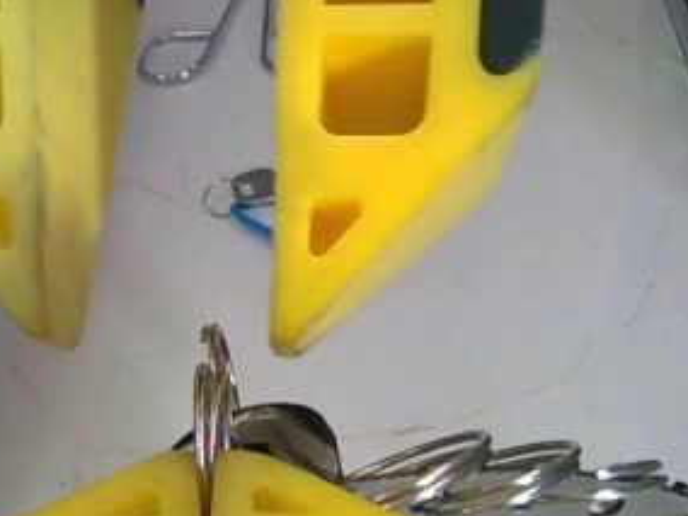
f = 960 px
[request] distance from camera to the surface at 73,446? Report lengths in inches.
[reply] 12.7 inches.
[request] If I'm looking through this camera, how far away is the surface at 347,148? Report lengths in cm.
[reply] 9.4 centimeters.
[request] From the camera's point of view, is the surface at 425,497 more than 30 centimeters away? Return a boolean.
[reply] False
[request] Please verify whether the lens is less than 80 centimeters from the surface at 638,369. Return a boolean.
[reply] True
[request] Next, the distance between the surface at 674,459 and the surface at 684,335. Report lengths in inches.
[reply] 1.9 inches.
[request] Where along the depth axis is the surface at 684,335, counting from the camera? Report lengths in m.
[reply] 0.335 meters.
